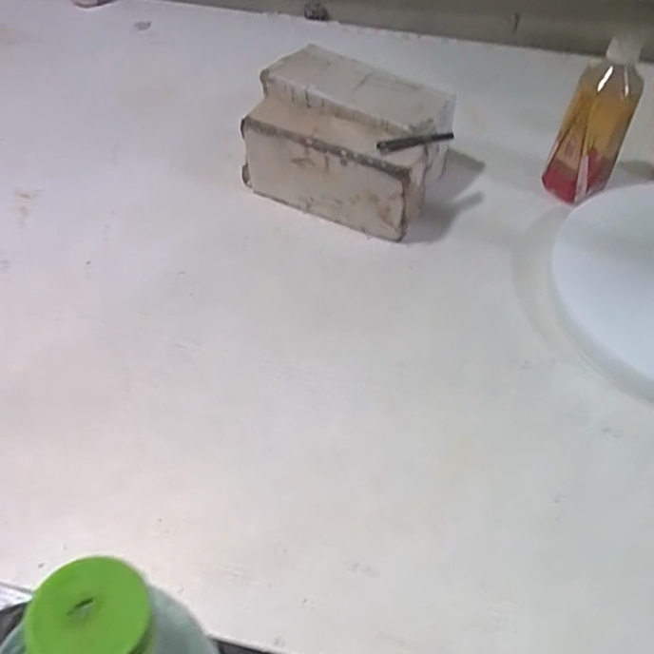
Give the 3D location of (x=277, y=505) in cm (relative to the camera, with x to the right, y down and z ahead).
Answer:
(-4.1, 14.7, 48.5)

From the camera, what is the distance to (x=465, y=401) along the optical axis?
551 mm

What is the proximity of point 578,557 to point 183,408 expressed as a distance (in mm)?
349

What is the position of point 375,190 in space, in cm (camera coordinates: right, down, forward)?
(5.3, -14.8, 63.8)

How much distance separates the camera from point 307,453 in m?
0.513

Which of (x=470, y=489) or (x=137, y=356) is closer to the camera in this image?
(x=470, y=489)

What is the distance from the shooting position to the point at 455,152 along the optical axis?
765 millimetres

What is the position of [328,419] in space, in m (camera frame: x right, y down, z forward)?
(0.001, 0.085, 0.537)

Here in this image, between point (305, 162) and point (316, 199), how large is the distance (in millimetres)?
48

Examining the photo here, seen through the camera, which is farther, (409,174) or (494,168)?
(494,168)

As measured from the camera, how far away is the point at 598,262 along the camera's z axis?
623mm

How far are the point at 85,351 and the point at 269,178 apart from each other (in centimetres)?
29.6

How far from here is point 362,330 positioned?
0.610 m

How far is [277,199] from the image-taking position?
2.406 feet

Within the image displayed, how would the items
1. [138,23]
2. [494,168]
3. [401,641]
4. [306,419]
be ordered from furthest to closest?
[138,23]
[494,168]
[306,419]
[401,641]

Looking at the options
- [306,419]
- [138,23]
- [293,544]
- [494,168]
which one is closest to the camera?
[293,544]

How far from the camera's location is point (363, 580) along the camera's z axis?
44.9 centimetres

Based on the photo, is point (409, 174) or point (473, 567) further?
point (409, 174)

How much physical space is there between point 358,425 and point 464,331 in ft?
0.516

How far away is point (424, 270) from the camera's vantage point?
66.1 cm

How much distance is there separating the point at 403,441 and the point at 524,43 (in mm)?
806

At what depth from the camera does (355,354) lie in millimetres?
587

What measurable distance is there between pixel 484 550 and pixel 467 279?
11.71 inches
